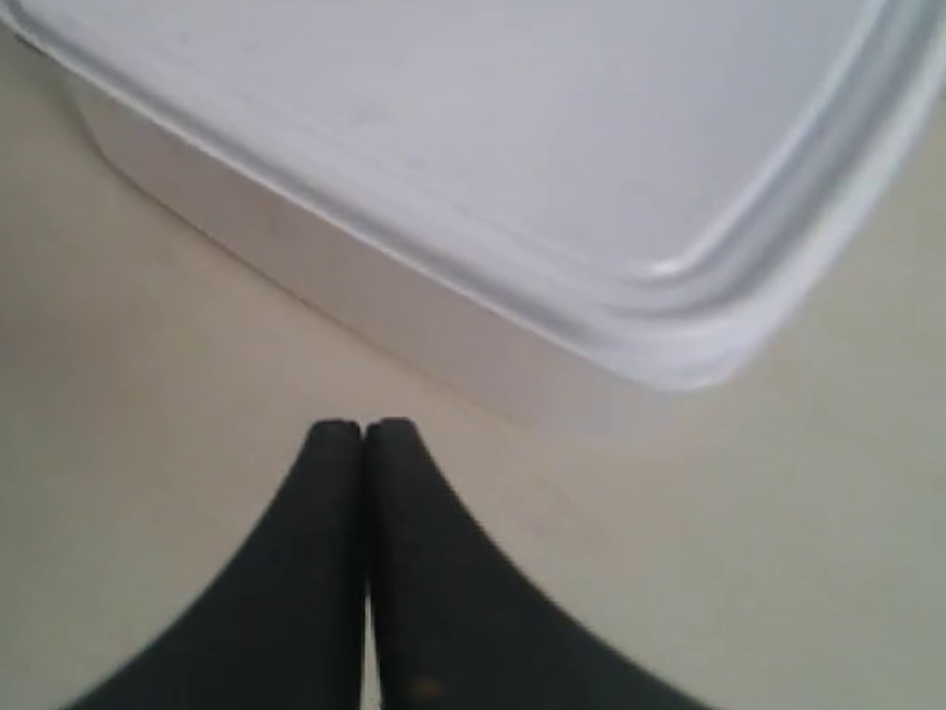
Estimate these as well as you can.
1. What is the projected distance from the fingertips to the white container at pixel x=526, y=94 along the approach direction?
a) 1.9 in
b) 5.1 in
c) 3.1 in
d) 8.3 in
c
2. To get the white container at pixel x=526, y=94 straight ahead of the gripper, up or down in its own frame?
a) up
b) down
a
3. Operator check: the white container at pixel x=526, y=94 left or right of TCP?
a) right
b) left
a
